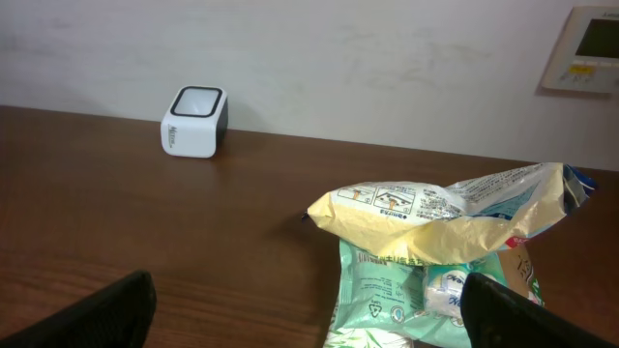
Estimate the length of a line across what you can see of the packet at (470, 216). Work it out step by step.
Physical span ≈ 16.9 cm
Edges: (331, 232), (579, 205)
Span in pixels = √((579 - 331)² + (232 - 205)²) = 249 px
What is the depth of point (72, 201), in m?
0.400
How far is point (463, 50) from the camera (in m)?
0.527
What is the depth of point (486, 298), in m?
0.082
